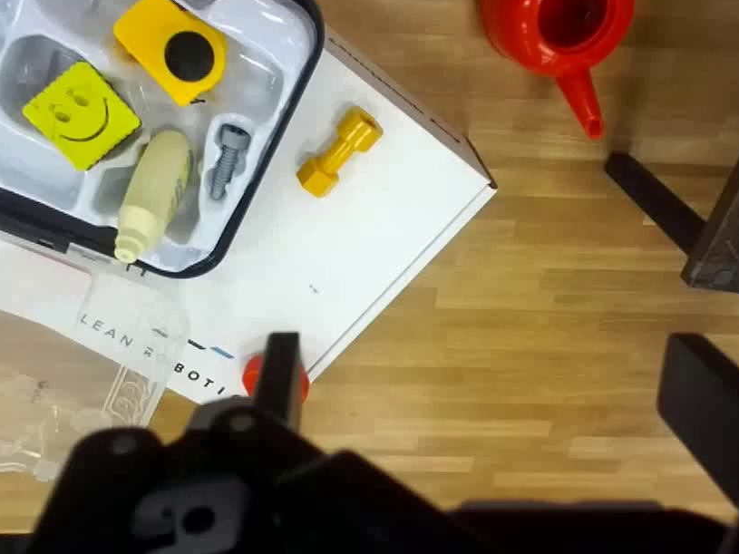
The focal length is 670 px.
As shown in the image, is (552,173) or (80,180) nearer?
(80,180)

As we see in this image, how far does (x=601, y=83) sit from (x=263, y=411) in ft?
1.863

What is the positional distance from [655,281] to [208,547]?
0.694m

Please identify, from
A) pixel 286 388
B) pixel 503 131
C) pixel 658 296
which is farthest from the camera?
pixel 658 296

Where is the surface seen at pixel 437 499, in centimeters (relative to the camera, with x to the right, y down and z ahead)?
(9.1, 29.9, 89.6)

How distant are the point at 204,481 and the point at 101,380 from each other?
0.532 meters

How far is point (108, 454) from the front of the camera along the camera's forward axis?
10.3 centimetres

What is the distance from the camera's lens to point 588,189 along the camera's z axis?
656 millimetres

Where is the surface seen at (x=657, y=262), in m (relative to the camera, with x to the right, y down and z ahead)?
(0.303, -0.015, 0.706)

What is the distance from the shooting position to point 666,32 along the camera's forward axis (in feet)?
1.895

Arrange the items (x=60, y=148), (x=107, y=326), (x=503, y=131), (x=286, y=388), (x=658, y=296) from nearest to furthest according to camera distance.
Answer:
(x=286, y=388), (x=60, y=148), (x=107, y=326), (x=503, y=131), (x=658, y=296)

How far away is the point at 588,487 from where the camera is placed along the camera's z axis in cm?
90.2

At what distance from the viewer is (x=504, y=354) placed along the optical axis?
2.499 ft

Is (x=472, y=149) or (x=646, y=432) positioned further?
(x=646, y=432)

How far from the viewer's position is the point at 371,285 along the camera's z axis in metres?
0.566

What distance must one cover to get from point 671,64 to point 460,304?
303 millimetres

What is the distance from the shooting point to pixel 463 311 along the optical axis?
72.4 cm

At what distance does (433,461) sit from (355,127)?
52.5 centimetres

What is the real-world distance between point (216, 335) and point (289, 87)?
0.247m

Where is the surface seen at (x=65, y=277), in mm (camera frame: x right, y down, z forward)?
(-241, 1, 525)

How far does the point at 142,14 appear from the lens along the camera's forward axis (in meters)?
0.408

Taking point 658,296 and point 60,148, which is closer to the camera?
point 60,148

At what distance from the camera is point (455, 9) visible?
1.820 feet
